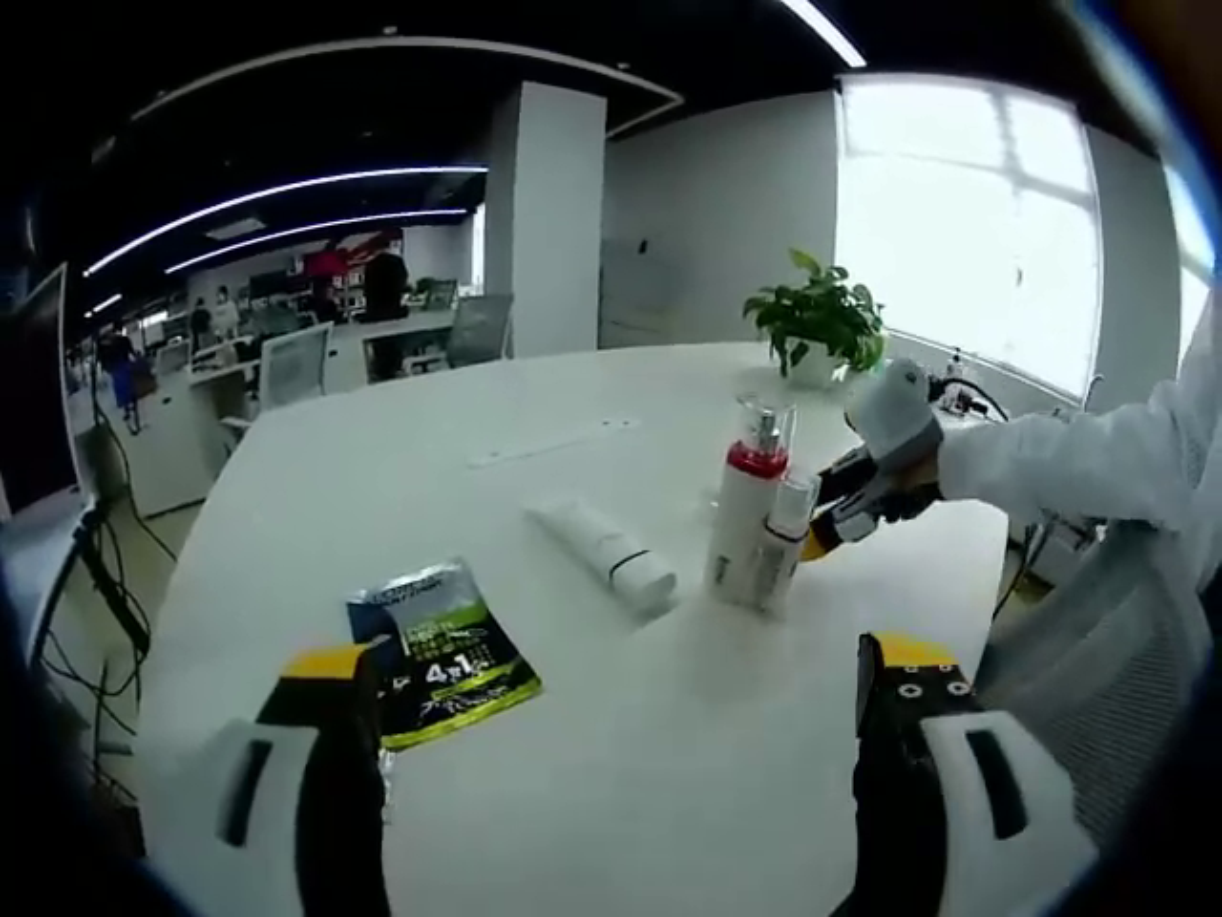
Input: Trading the positions of the white tube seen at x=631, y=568 and the potted plant, which of them, the white tube or the potted plant, moves to the right?
Output: The white tube.
Input: If you had to point to where the potted plant isn't, would you point right or left of centre?
Output: Left.
Input: If the camera's near clipping plane were pushed steadily outward, which of the tall bottle seen at x=757, y=457 or the potted plant would get clipped first?
Output: The tall bottle.
Input: Considering only the potted plant and the tall bottle seen at x=757, y=457, is the tall bottle seen at x=757, y=457 in the foreground or the background?
Output: The foreground.
